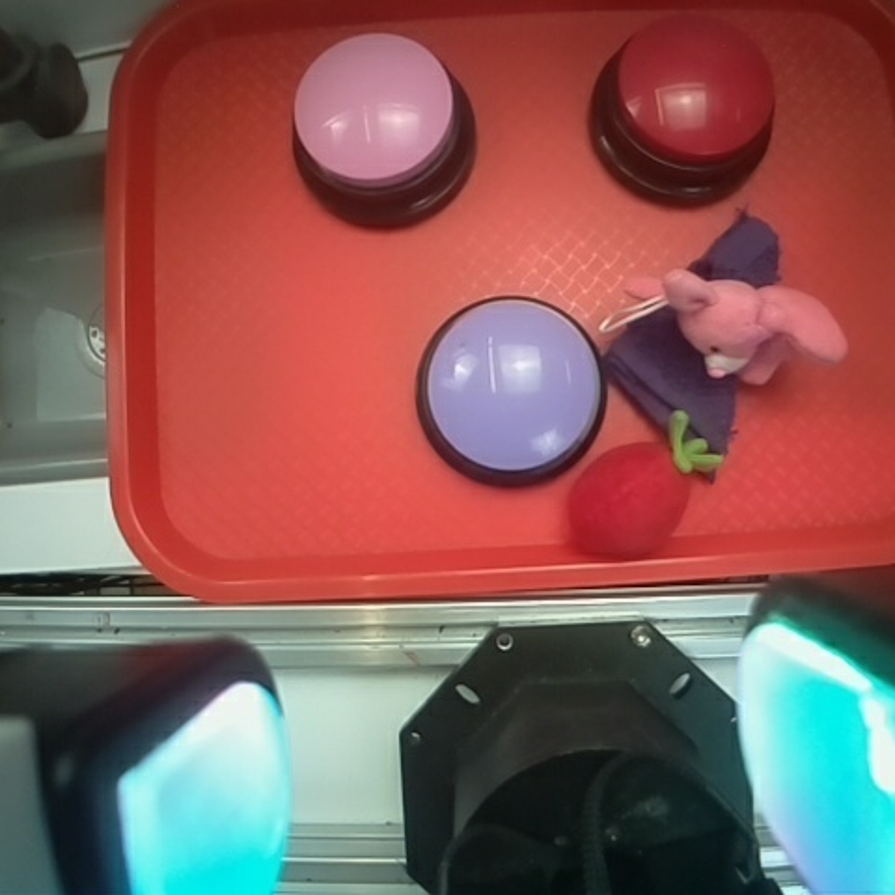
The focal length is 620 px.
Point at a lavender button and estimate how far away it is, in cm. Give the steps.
Pixel: (509, 386)
Opposite edges: (418, 391), (605, 391)
Size in the image = 605 - 418 = 187 px
Actual size: about 7.9 cm
Distance from the camera = focal length * actual size / size in the image = 620 * 7.9 / 187 = 26.2 cm
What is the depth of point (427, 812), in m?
0.253
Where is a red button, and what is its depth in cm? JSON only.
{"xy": [683, 96], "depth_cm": 26.8}
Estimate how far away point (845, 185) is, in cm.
29.7
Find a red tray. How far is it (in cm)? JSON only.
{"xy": [237, 450], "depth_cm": 28.3}
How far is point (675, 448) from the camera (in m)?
0.253
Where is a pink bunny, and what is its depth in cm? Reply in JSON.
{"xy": [748, 323], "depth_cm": 24.6}
